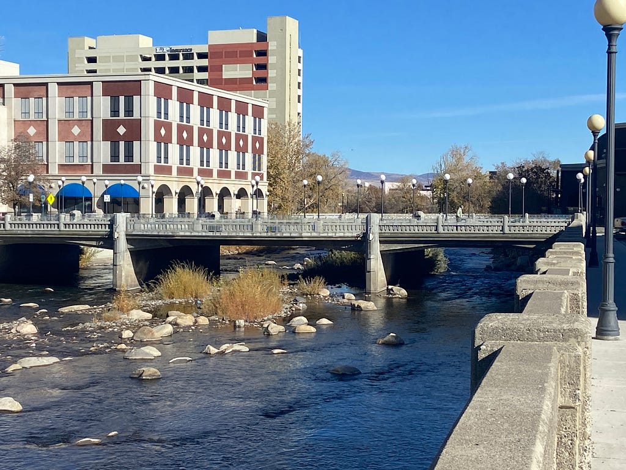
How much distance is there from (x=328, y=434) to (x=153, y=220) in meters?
33.2

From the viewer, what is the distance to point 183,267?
5384cm

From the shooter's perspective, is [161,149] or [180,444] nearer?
[180,444]

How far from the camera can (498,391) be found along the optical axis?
4.77 m

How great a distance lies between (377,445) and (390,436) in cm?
68

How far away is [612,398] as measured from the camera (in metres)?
8.91

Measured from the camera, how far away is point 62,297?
42.6m

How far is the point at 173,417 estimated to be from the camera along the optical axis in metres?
18.8

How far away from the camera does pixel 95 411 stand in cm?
1928

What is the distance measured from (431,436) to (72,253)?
45.4 metres

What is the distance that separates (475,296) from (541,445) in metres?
40.8

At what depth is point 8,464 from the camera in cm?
1552

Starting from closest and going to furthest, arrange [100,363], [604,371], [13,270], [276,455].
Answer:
[604,371], [276,455], [100,363], [13,270]

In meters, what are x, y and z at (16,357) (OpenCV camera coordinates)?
(-9.60, 3.96, 25.84)

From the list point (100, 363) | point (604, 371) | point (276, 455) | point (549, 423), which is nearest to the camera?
point (549, 423)

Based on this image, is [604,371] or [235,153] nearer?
[604,371]

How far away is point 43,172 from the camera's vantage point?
221 feet

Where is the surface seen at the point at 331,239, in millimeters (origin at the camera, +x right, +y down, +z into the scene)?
(1099, 270, 47094)

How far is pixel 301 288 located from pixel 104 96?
3184cm

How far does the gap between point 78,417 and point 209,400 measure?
128 inches

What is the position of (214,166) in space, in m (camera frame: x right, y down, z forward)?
(-9.22, -6.41, 75.12)

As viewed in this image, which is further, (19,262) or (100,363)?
(19,262)

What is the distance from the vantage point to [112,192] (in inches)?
2608
